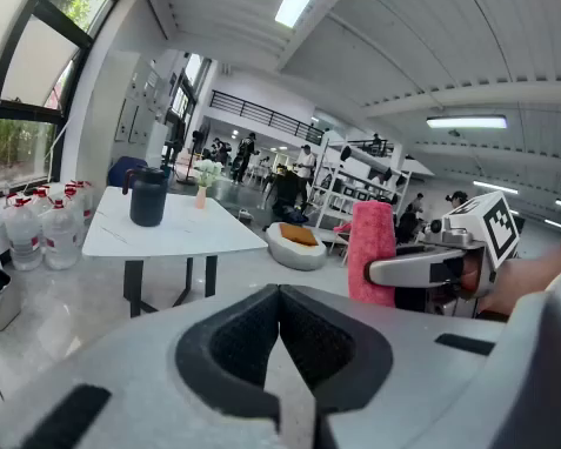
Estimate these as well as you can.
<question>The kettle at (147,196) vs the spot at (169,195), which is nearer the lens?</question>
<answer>the kettle at (147,196)</answer>
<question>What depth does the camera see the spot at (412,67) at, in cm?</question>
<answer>143.7 cm</answer>
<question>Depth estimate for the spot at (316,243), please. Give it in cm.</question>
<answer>258.4 cm</answer>
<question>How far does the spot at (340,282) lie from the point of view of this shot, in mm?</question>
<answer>2273 mm</answer>
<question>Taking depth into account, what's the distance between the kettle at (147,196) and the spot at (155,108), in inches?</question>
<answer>87.1 in</answer>
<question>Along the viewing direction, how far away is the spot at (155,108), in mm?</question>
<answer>1771 mm</answer>
